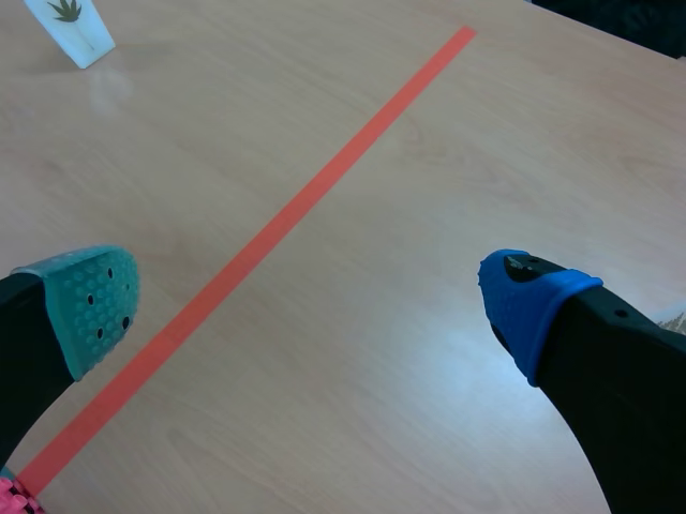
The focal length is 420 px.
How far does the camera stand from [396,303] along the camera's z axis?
1.101 feet

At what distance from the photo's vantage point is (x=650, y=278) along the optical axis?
0.35m

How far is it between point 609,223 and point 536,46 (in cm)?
24.4

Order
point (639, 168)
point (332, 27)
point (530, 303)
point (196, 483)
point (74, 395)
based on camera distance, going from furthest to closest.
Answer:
1. point (332, 27)
2. point (639, 168)
3. point (74, 395)
4. point (196, 483)
5. point (530, 303)

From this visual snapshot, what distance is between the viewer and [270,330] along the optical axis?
0.32 m

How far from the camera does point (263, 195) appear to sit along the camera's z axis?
1.245ft

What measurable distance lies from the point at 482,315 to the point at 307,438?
16.3 cm

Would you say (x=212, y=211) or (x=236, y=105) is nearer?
(x=212, y=211)

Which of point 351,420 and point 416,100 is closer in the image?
point 351,420

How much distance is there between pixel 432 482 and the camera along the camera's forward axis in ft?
0.91

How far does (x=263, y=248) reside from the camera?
13.94 inches

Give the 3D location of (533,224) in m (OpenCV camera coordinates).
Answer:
(0.164, -0.028, 0.374)

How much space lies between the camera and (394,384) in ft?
1.01

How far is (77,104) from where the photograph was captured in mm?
426

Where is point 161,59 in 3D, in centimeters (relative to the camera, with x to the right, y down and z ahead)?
(-20.9, -21.7, 46.0)

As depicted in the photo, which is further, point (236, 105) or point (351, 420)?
point (236, 105)

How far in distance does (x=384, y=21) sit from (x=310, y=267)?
336mm

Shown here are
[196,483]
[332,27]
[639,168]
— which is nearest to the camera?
[196,483]

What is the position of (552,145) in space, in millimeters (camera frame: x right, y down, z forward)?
(203, -110, 417)

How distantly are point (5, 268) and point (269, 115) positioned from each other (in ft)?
0.88

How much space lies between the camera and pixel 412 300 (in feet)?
1.11

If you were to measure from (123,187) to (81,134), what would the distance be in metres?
0.09
